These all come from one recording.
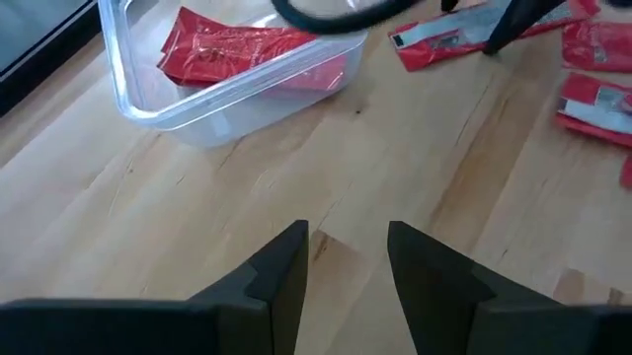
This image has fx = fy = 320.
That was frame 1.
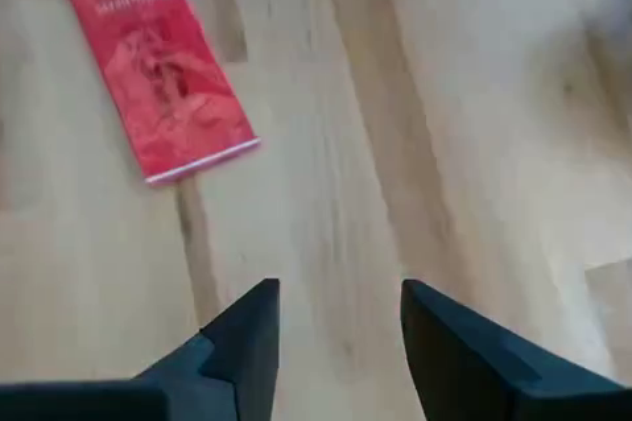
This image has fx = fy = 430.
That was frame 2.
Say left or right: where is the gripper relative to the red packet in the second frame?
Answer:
right
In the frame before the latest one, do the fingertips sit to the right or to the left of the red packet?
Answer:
left
